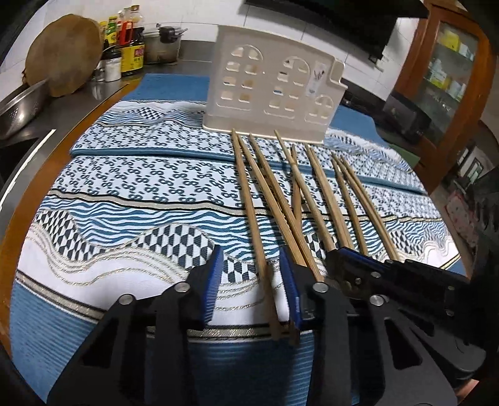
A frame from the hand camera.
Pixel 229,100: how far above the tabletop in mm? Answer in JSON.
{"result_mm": 45}
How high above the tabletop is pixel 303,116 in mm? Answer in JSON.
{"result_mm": 42}
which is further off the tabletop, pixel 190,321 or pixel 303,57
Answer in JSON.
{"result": "pixel 303,57"}
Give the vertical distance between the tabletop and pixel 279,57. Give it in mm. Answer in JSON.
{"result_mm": 113}
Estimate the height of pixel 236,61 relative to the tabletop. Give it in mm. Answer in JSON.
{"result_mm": 97}
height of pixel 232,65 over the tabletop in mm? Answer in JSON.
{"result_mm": 92}
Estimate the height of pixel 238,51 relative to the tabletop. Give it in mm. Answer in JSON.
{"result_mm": 110}
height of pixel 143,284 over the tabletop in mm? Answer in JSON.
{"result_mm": 0}
